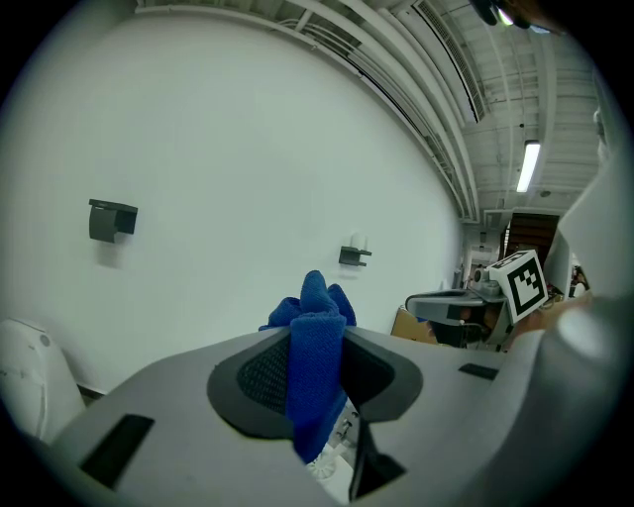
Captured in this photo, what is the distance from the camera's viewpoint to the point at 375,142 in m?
0.855

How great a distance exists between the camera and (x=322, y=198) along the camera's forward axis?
691 mm

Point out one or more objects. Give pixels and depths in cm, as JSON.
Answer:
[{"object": "cloth", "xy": [317, 361], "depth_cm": 8.5}]

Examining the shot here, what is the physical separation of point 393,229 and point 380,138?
693 millimetres

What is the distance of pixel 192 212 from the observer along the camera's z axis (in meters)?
0.426

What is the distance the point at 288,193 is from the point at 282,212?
87 millimetres

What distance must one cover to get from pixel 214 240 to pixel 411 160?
166.7cm

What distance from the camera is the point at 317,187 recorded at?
2.200 ft

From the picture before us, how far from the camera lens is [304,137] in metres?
0.603

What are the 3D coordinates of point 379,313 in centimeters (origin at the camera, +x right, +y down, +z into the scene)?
(50.4, 44.8, 104.9)

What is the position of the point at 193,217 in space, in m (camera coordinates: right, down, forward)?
(-0.417, -0.131, 0.430)

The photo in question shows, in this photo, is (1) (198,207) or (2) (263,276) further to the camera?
(2) (263,276)

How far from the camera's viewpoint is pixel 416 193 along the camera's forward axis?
1.199 meters

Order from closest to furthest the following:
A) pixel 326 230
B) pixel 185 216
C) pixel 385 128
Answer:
pixel 185 216 → pixel 326 230 → pixel 385 128

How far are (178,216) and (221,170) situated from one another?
0.222 meters

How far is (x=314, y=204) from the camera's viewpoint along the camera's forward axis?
0.672 m

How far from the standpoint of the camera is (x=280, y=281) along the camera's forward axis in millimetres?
629

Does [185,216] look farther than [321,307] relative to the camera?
Yes
